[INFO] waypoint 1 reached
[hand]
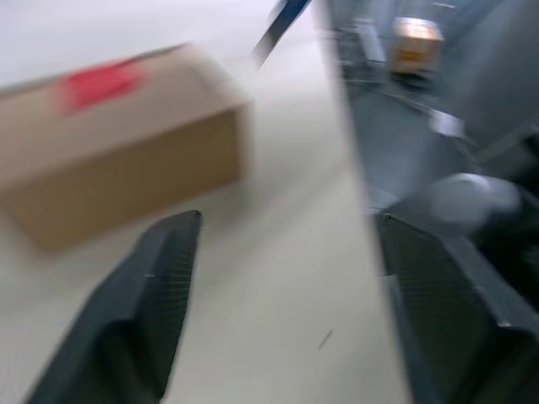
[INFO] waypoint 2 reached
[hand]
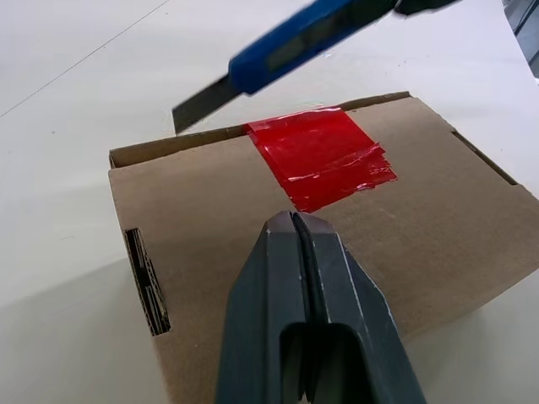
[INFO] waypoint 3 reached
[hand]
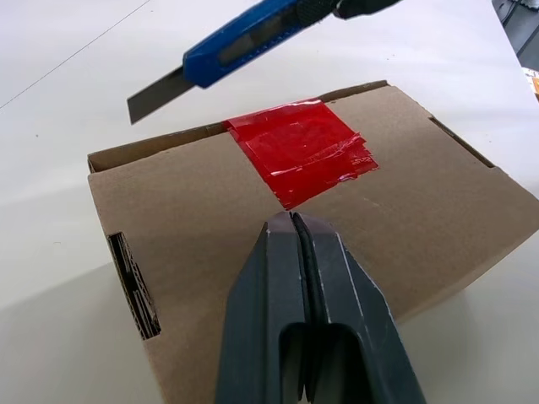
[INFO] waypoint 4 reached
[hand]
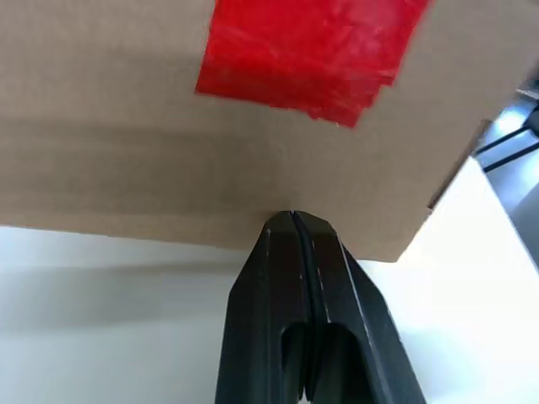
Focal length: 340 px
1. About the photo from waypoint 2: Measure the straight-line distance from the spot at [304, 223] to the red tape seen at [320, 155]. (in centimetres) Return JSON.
{"result_cm": 6.0}
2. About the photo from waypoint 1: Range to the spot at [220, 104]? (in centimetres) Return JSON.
{"result_cm": 21.8}
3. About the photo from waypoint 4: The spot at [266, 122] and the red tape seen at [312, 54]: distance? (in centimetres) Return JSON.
{"result_cm": 1.8}
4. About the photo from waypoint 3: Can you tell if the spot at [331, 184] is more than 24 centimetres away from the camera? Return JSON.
{"result": false}
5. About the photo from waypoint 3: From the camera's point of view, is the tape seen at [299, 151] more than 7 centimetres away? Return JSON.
{"result": true}
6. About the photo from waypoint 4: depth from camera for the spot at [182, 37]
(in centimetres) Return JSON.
{"result_cm": 6.5}
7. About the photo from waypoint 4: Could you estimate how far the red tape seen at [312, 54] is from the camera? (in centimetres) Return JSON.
{"result_cm": 6.8}
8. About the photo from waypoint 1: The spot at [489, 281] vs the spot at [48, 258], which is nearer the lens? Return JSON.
{"result": "spot at [489, 281]"}
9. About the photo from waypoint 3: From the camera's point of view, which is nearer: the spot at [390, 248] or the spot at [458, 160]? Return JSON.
{"result": "spot at [390, 248]"}
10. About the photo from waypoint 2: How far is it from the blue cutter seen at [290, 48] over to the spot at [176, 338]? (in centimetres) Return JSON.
{"result_cm": 9.3}
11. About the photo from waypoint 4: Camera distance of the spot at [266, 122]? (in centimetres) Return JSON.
{"result_cm": 7.6}
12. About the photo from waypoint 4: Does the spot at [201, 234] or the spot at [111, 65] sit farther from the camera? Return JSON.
{"result": "spot at [201, 234]"}
